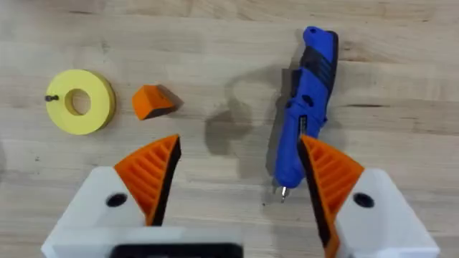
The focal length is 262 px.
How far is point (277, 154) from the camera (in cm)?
34.5
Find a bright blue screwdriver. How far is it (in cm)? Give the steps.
Position in the image: (307, 108)
Edge pixels: (290, 188), (322, 29)
Size in the image = √((322 - 290)² + (188 - 29)²) = 162 px
Actual size ≈ 20.1 cm
Depth = focal length × actual size / size in the image = 262 × 20.1 / 162 = 32.5 cm
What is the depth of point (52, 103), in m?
0.356
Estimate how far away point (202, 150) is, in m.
0.374
